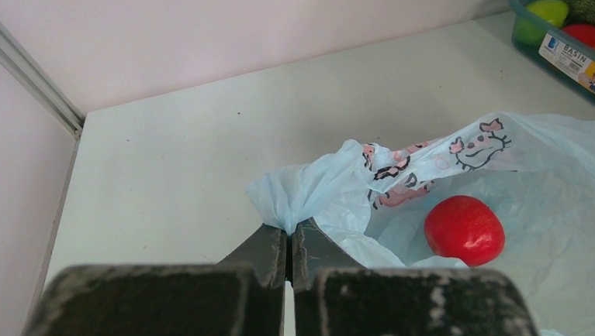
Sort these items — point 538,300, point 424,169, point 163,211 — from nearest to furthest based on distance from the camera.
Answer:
point 424,169, point 538,300, point 163,211

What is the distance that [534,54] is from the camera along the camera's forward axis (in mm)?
591

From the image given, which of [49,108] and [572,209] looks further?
[49,108]

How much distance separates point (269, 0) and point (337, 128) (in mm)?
257

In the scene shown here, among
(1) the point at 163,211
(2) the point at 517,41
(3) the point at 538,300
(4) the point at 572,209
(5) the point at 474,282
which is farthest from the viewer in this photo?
(2) the point at 517,41

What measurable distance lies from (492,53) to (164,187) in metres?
0.64

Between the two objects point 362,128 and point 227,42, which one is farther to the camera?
point 227,42

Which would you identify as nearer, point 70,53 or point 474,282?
point 474,282

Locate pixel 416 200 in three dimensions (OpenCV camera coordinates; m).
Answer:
(0.153, 0.043, 0.432)

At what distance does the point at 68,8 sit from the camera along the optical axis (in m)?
0.53

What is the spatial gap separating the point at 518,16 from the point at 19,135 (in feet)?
2.87

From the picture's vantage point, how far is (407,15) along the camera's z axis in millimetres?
657

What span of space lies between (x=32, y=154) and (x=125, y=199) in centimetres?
19.5

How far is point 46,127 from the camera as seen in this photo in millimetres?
611

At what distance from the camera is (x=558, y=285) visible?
37.8 cm

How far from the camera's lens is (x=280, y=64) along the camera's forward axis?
0.68 meters

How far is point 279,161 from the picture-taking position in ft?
1.76

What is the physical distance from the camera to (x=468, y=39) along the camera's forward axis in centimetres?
65.8

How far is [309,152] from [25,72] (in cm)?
51.1

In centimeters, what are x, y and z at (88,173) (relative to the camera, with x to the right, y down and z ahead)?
(-36.2, 1.0, 57.2)

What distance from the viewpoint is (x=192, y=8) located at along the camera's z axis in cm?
56.5

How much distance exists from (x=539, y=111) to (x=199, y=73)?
23.79 inches

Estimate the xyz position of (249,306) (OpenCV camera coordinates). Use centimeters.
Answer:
(-0.6, 1.7, 4.0)
